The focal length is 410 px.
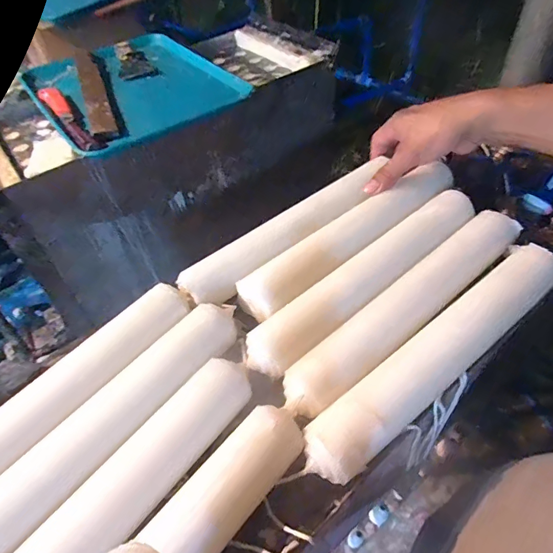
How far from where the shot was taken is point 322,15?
1.597 metres

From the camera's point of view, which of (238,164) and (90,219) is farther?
(238,164)

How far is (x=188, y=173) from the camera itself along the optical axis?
2.779ft

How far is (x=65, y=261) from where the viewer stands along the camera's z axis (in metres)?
0.771

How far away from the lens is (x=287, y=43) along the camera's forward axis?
0.949 m

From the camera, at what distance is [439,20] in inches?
47.69

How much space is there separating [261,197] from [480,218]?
64.1 centimetres

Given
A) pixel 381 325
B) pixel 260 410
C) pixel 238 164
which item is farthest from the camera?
pixel 238 164

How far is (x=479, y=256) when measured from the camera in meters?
0.418

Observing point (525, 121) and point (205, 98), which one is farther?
point (205, 98)

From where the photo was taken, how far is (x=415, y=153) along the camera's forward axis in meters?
0.440

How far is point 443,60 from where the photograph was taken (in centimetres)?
131.4

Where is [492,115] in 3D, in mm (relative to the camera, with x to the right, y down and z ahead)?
(208, -154, 393)

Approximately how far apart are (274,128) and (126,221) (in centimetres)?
39.0

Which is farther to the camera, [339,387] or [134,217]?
[134,217]

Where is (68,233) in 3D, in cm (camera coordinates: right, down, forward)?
(-37.9, -7.9, 74.6)

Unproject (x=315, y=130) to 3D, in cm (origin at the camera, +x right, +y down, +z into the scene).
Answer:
(9.3, -35.1, 98.5)

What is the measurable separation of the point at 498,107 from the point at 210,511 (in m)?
0.415

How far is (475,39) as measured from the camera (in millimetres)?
1215

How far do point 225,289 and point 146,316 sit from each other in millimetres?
77

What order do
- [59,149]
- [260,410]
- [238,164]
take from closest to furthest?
[260,410] < [59,149] < [238,164]

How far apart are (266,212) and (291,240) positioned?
0.600 m

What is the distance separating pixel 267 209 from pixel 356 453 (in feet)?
2.588
